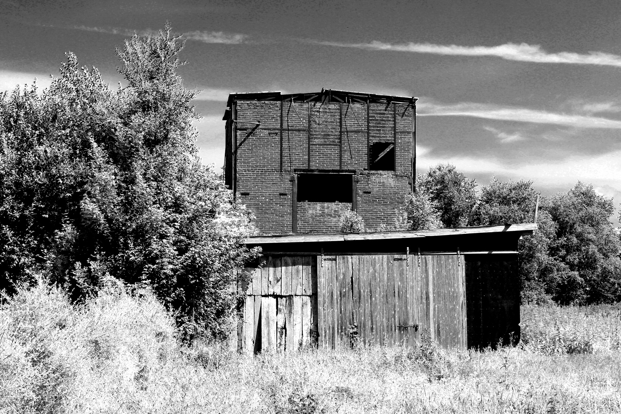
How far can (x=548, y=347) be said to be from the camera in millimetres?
14531

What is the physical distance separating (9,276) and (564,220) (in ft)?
127

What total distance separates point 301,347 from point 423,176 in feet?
84.0

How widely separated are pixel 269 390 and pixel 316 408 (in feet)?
5.25

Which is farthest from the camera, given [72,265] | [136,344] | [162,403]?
[72,265]

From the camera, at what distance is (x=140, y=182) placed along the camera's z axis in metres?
13.1

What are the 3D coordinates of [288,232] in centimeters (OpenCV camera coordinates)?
(-101, 114, 2523)

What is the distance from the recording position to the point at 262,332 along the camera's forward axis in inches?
568

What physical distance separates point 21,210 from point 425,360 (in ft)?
36.5

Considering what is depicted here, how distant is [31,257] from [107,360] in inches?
277

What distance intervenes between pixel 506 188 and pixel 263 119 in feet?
62.6

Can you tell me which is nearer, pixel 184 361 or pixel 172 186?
pixel 184 361

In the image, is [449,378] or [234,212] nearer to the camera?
[449,378]

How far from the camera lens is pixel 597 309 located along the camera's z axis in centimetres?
2398

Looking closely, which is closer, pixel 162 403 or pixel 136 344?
pixel 162 403

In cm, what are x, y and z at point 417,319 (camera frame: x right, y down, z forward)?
(285, 300, 1483)

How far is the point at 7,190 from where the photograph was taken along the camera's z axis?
15016 millimetres

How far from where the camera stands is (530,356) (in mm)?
13477

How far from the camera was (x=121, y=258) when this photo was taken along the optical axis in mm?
12781

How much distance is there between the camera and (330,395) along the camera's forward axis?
8.81 meters

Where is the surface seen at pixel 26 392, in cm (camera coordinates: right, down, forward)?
(-327, 214, 641)

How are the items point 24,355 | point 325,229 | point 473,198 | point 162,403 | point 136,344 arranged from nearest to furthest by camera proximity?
point 24,355
point 162,403
point 136,344
point 325,229
point 473,198

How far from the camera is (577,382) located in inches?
406
